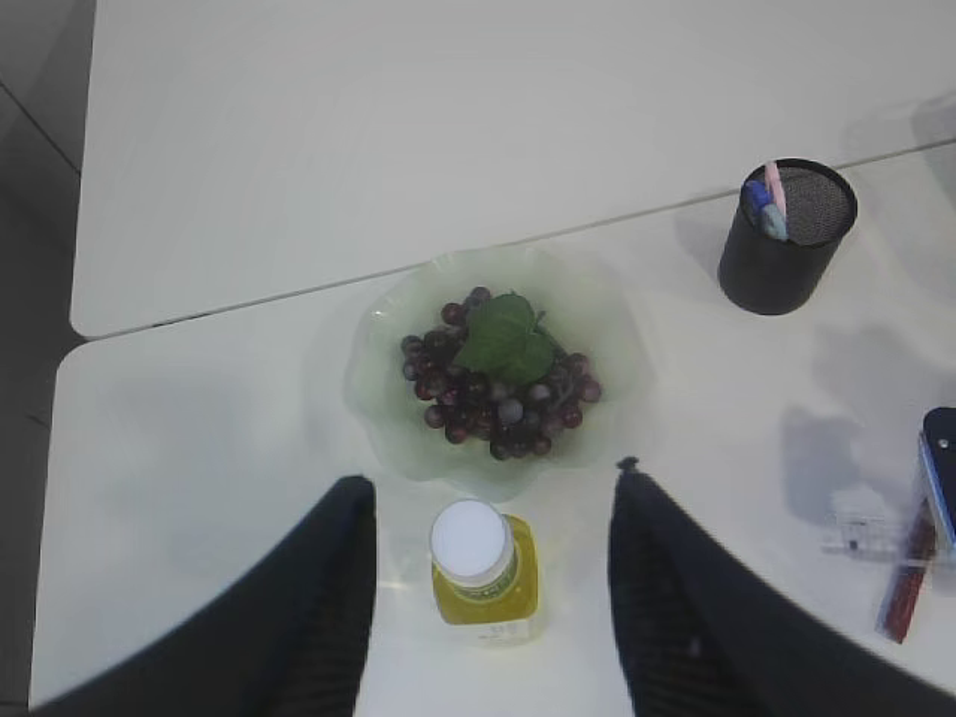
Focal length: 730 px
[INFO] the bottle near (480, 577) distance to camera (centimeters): 35.5
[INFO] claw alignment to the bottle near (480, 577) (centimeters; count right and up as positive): (-0.3, -16.4)
